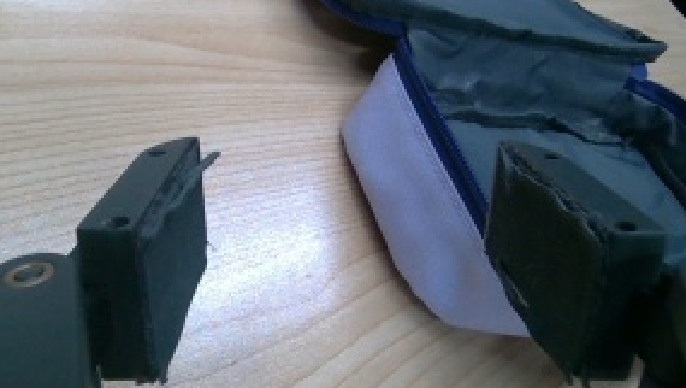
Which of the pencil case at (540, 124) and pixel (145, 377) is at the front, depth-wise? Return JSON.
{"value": "pixel (145, 377)"}
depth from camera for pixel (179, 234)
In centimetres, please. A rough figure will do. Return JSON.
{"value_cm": 9}
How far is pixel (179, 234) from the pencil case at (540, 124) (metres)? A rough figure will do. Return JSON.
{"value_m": 0.24}
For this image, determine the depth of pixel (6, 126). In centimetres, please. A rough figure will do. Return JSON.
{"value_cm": 15}
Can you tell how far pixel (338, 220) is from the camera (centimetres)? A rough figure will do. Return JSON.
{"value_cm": 19}
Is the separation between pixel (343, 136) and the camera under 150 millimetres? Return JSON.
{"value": false}
